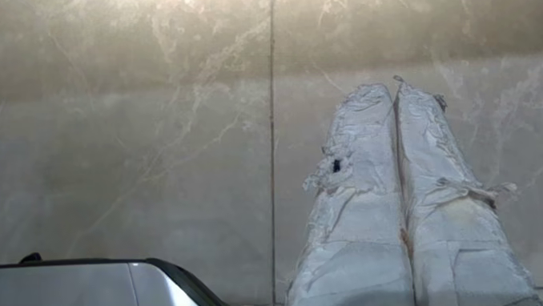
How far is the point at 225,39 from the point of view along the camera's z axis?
76.5 cm

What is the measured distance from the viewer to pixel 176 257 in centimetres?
69.0

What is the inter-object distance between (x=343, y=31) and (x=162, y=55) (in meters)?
0.267

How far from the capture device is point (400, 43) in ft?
2.308

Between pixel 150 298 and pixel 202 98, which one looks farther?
pixel 202 98

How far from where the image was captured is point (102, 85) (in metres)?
0.791

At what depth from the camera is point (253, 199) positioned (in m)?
0.685

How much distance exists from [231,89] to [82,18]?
0.277m

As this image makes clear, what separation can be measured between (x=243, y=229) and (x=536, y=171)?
38.1cm

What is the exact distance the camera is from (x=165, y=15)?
800mm

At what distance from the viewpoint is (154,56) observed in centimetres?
78.4

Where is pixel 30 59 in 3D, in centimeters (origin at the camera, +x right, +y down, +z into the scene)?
(-35.9, -14.3, 83.2)

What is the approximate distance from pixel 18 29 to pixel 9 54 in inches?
1.68

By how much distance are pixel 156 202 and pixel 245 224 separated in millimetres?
127

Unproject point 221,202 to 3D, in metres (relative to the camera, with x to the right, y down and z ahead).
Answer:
(-0.063, 0.063, 0.694)

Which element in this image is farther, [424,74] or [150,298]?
[424,74]

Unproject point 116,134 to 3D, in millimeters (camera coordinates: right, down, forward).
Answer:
(-213, -27, 761)

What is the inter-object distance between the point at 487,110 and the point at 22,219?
2.110ft

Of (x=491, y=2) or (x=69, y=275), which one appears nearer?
(x=69, y=275)

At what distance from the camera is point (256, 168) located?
27.42 inches

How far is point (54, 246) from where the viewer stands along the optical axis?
0.734 metres
